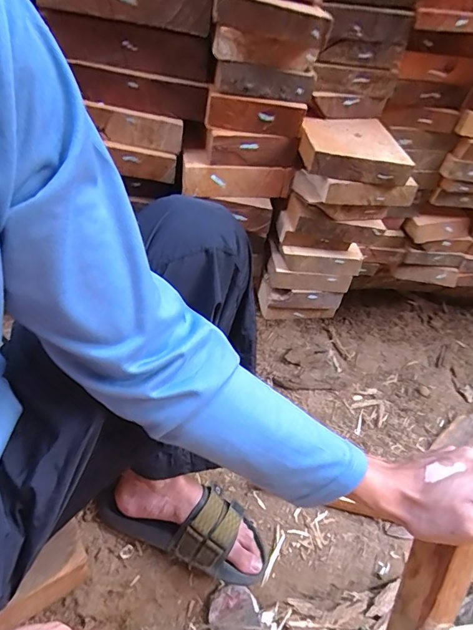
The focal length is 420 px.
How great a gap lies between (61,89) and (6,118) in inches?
1.75

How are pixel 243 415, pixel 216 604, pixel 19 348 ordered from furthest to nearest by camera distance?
pixel 216 604, pixel 19 348, pixel 243 415

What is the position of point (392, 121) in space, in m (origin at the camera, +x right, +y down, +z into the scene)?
(0.229, -0.283, 0.613)

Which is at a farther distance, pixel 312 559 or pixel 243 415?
pixel 312 559

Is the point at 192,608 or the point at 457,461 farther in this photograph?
the point at 192,608

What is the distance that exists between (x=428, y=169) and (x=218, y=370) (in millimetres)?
522

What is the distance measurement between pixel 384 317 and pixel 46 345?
0.87m

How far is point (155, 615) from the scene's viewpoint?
61.7cm

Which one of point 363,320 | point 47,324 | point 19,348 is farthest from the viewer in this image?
point 363,320

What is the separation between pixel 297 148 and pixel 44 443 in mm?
457

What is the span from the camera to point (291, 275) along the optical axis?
0.62 metres

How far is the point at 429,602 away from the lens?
16.40 inches

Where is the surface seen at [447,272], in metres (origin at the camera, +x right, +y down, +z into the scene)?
(0.406, -0.082, 0.805)

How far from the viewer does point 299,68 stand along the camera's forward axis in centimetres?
49.7

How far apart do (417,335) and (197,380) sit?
81.6 cm

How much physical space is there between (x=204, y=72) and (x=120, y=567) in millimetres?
683

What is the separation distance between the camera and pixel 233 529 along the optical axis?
59.8 centimetres

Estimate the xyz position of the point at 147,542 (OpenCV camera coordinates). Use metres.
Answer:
(-0.134, 0.342, 0.629)

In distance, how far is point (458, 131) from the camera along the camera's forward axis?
24.42 inches

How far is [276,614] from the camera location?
2.092 feet

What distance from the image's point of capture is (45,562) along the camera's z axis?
0.50 m

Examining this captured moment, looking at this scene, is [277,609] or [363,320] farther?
[363,320]

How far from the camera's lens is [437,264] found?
788 mm
